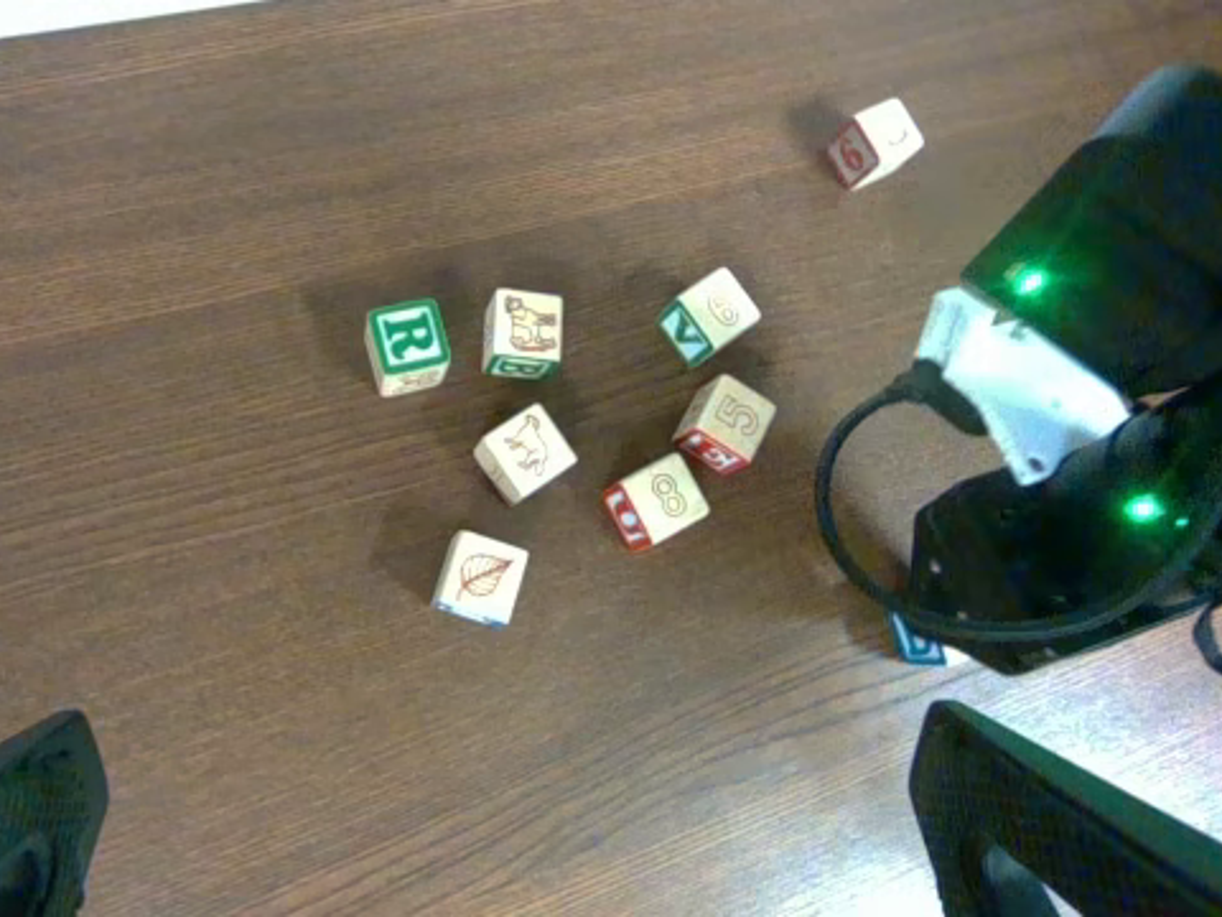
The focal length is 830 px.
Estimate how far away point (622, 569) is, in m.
0.38
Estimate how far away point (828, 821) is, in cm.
37.0
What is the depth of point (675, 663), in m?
0.37
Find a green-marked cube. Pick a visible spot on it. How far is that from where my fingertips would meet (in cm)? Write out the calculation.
Where the fingertips would meet: pixel (505, 753), depth ~ 9.5 cm
Green-marked cube: pixel (406, 345), depth ~ 34.7 cm
Forward = object depth - fingertip depth = 34.7 - 9.5 = 25.2 cm
Right of the fingertips ~ -4.4 cm
Down from the fingertips ~ -8.2 cm
Distance = sqrt(forward**2 + right**2 + down**2) = sqrt(25.2**2 + (-4.4)**2 + (-8.2)**2) = 26.9 cm
